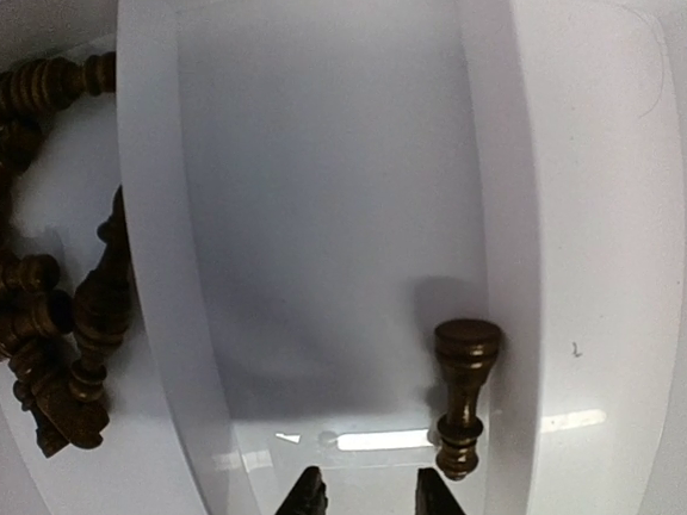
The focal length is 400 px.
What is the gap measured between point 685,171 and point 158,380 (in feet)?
0.606

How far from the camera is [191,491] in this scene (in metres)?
0.115

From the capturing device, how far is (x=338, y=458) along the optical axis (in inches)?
4.46

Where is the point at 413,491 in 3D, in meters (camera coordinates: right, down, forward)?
(0.022, 0.077, 0.115)

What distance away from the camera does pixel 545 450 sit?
0.374 ft

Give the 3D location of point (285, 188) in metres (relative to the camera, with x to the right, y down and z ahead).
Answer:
(-0.015, -0.018, 0.102)

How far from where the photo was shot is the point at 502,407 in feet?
0.352

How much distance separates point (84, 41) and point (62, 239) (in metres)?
0.060

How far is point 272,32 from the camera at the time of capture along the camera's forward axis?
0.096 meters

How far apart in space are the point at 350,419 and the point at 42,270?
0.100 m

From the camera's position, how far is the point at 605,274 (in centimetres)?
10.6

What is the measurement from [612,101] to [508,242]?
0.058 m

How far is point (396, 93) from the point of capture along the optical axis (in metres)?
0.099

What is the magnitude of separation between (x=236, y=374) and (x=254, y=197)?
0.050 m

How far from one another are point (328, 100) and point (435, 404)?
0.297ft

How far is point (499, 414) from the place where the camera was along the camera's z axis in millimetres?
109

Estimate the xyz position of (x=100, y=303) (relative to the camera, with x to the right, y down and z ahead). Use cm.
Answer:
(-6.3, 1.1, 9.1)

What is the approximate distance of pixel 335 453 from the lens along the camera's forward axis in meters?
0.113
